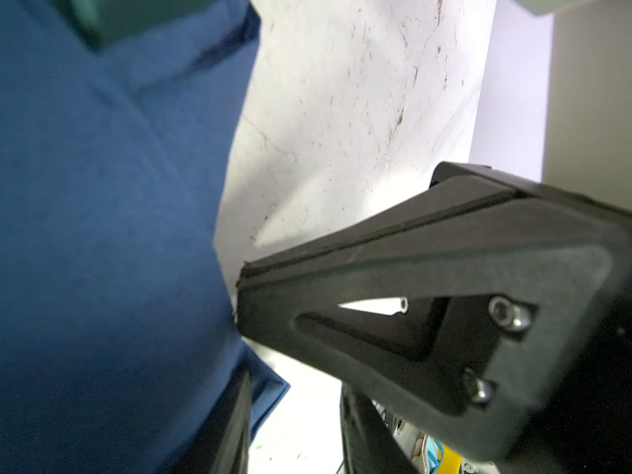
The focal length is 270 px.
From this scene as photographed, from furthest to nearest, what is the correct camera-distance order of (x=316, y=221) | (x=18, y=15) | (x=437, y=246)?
1. (x=316, y=221)
2. (x=437, y=246)
3. (x=18, y=15)

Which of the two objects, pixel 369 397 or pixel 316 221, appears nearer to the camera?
pixel 369 397

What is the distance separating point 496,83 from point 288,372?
630mm

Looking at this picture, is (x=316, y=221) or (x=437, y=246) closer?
(x=437, y=246)

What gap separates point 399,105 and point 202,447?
190 mm

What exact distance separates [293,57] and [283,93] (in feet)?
0.040

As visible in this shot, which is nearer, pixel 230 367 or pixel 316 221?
pixel 230 367

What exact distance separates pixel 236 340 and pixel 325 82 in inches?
3.76

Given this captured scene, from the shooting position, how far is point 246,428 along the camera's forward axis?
3.24 inches

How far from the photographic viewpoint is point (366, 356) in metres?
0.076

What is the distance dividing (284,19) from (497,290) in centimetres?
9.1

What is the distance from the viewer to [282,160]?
93mm

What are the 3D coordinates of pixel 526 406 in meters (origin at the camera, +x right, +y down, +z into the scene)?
(0.050, 0.038, 0.069)

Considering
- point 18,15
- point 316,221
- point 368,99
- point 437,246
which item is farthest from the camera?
point 368,99

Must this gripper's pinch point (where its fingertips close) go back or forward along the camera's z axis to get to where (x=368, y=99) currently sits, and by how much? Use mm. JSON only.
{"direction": "forward", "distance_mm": 44}

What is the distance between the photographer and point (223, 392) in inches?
3.21

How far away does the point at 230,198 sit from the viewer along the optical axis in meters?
0.078

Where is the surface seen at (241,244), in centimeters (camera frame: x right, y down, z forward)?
(-2.4, 0.2, 8.5)

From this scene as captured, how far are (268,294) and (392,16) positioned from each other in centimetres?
15.7

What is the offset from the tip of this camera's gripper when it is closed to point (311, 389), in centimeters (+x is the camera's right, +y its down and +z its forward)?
(0.5, 2.7, 5.0)

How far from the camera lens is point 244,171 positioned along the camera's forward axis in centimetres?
8.0

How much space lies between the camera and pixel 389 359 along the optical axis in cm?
8.0

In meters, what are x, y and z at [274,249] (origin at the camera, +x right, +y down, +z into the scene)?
(-0.016, 0.004, 0.099)

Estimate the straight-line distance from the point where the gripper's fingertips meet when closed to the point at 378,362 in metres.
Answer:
0.034

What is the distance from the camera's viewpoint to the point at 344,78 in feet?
0.382

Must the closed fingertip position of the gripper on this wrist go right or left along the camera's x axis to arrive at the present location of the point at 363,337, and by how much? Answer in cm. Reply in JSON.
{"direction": "right", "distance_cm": 2.2}

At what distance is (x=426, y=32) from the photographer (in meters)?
0.197
